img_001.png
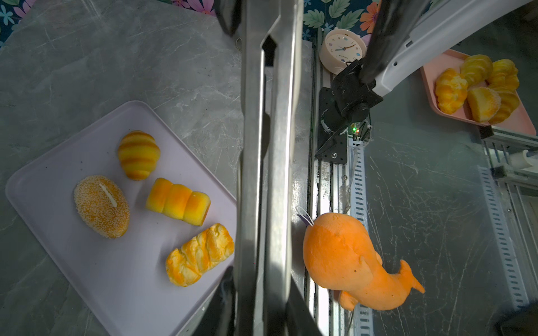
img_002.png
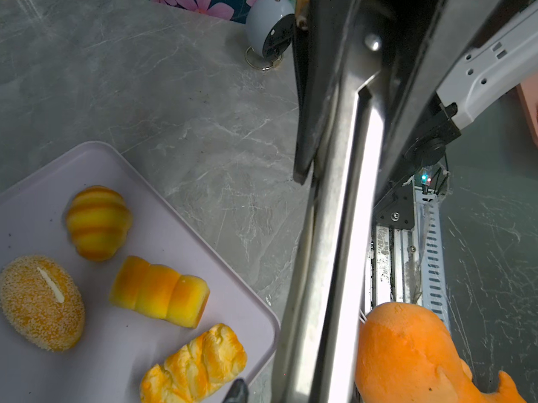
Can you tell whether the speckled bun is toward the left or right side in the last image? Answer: Left
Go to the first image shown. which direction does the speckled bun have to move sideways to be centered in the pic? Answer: Right
